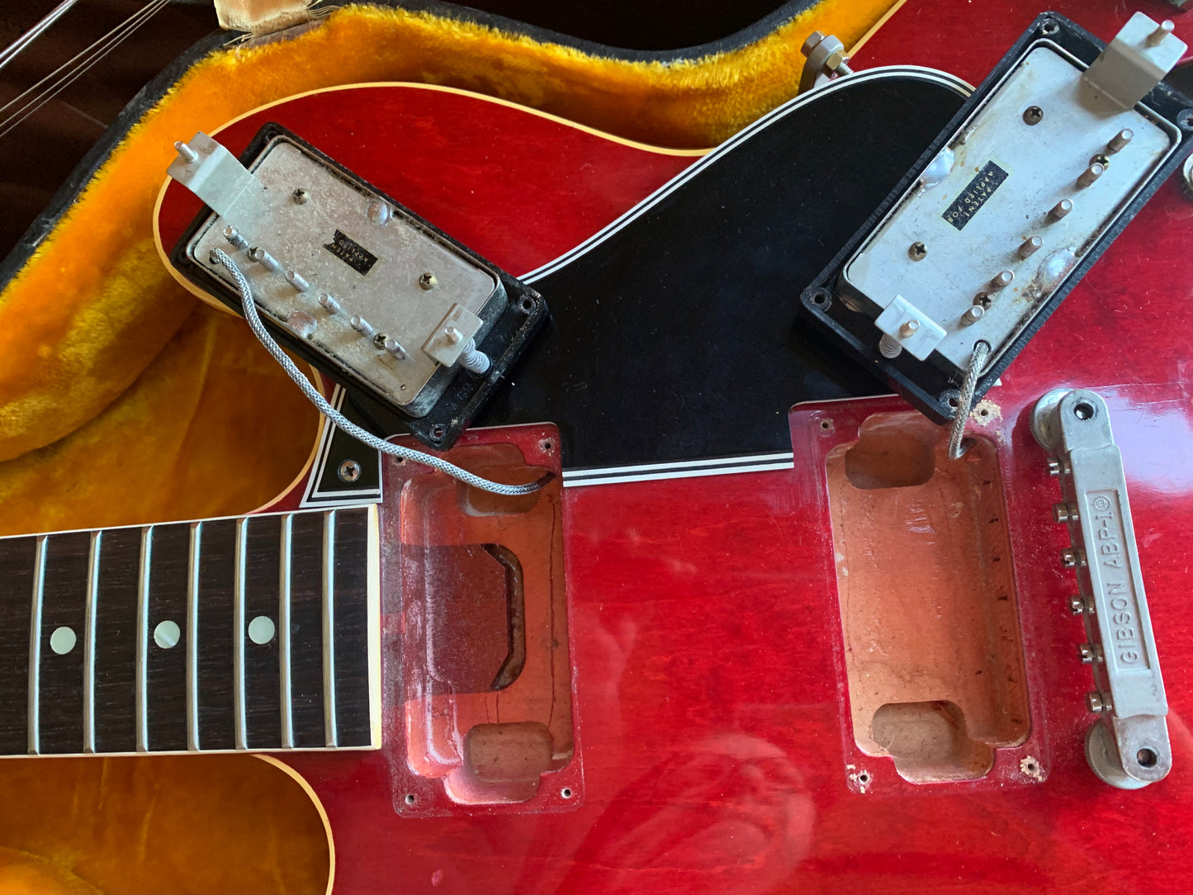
the black pickguard seen at column 713, row 289 overall length: 17.4cm.
the black pickguard seen at column 713, row 289 depth: 25.6cm.
the fret wire seen at column 329, row 629 actual length: 5.4cm.
the fret wire seen at column 329, row 629 grip opening: 0.2cm.
spatial distance the fret wire seen at column 329, row 629 to the black pickguard seen at column 713, row 289: 11.9cm.
